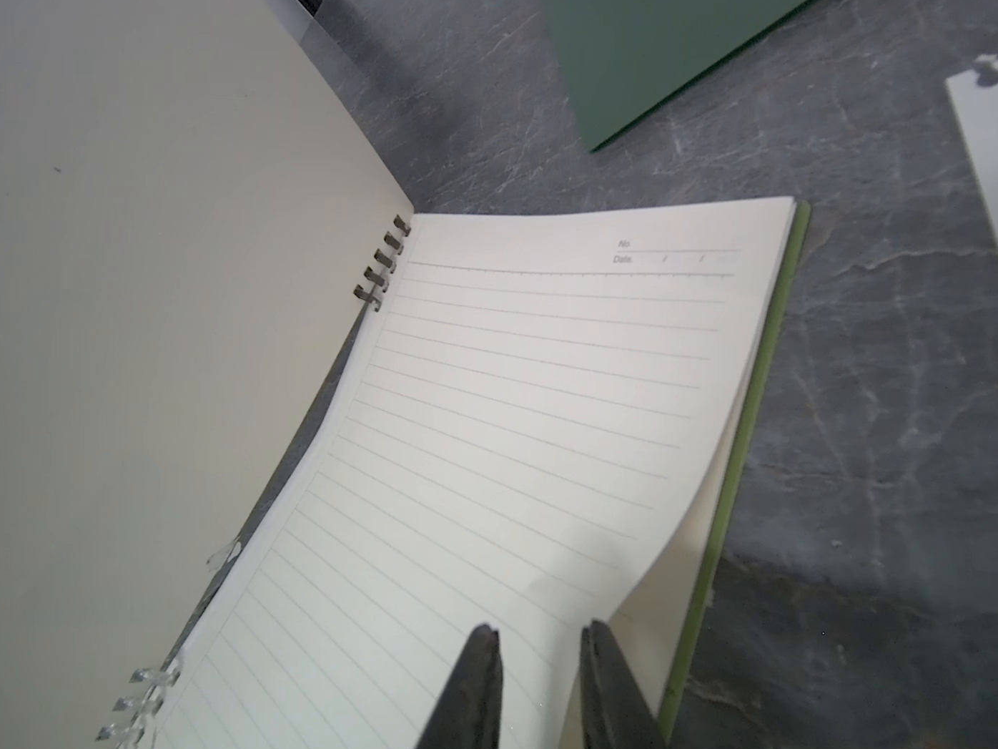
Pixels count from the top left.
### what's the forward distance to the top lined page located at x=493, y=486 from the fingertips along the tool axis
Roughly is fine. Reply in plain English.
Something like 6 cm.

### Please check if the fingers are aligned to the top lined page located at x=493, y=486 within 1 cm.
No

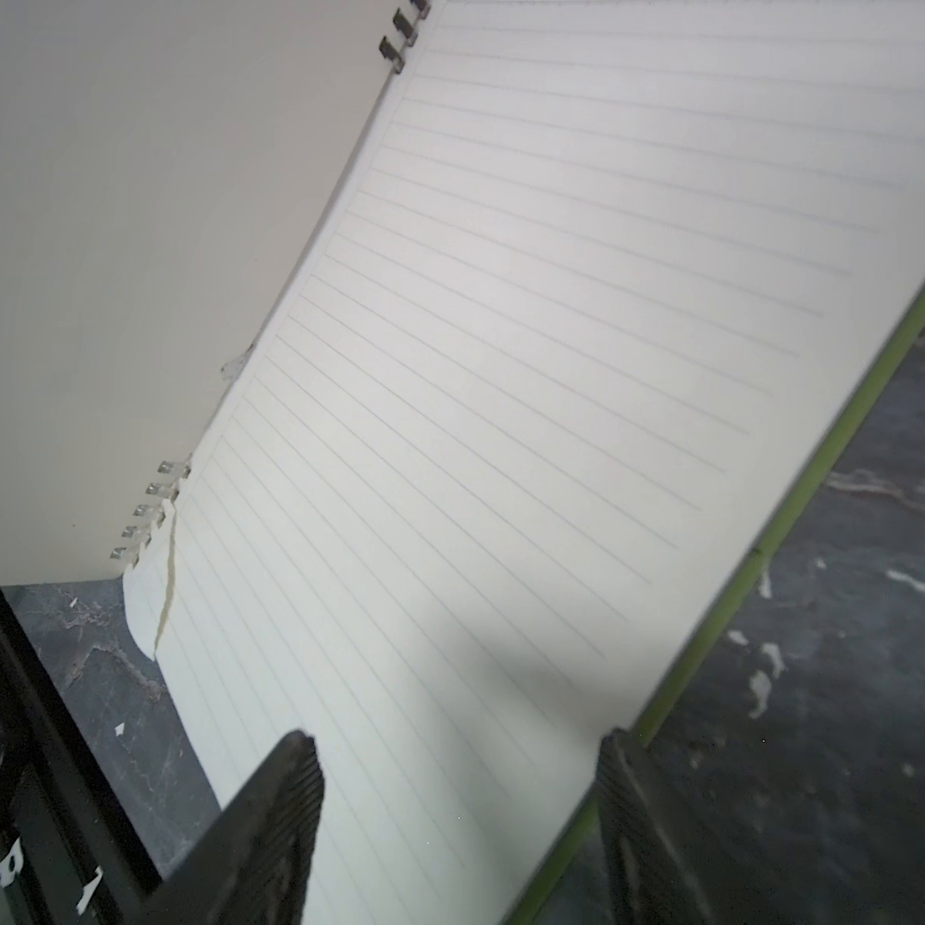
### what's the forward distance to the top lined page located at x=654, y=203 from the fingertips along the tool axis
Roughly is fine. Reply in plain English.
Something like 7 cm.

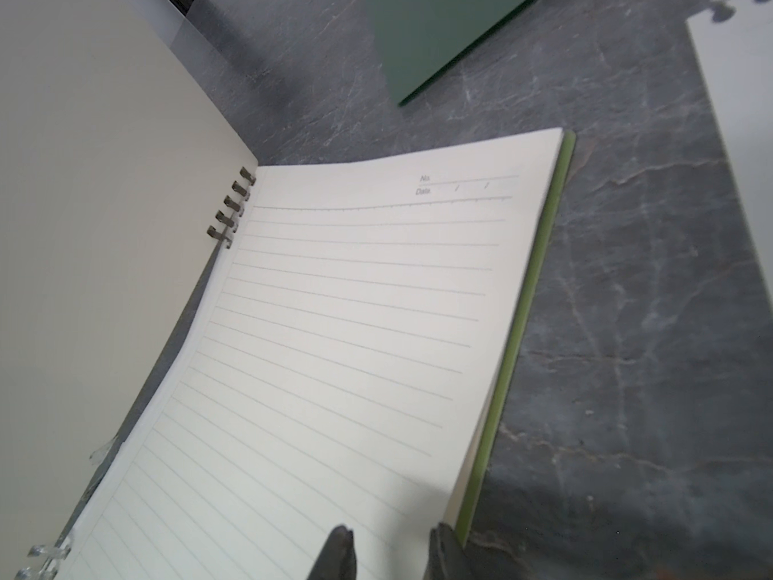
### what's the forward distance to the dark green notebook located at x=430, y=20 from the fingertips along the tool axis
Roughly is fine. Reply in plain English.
Something like 18 cm.

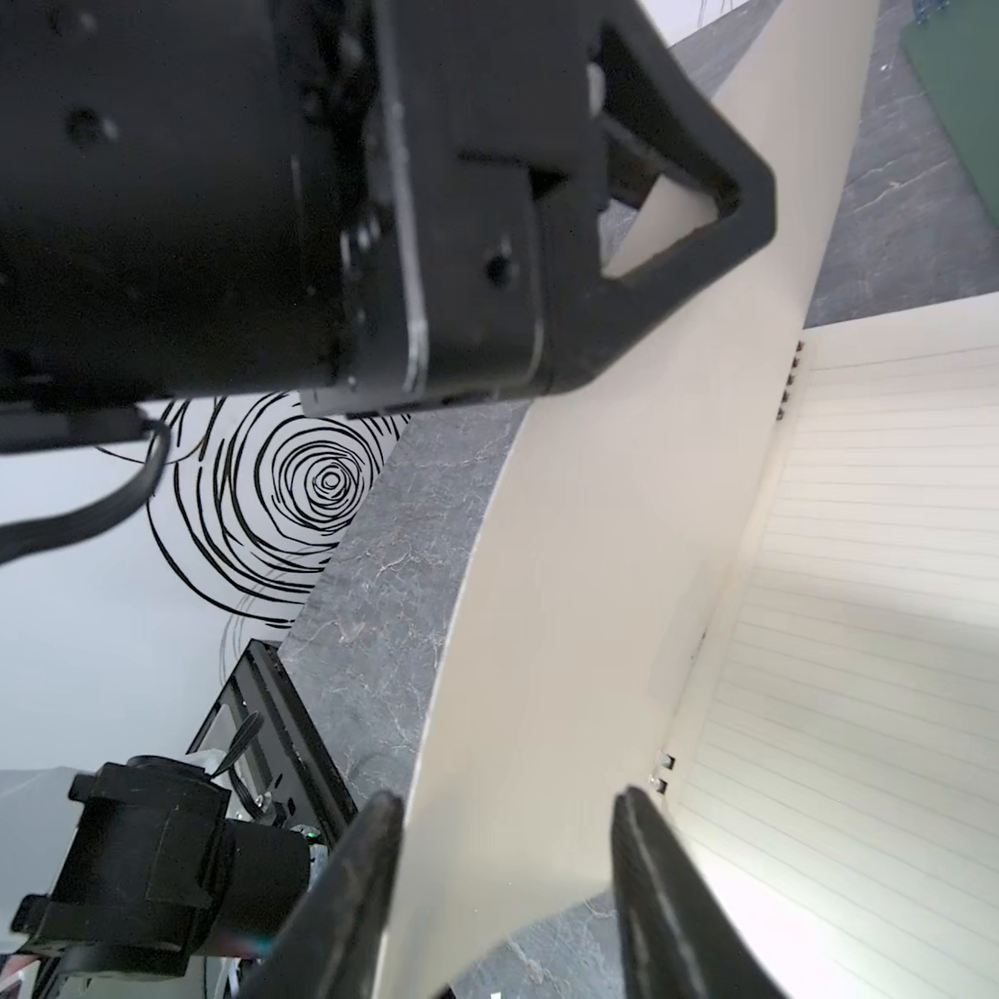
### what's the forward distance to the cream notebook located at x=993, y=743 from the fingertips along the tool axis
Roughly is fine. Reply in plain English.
Something like 6 cm.

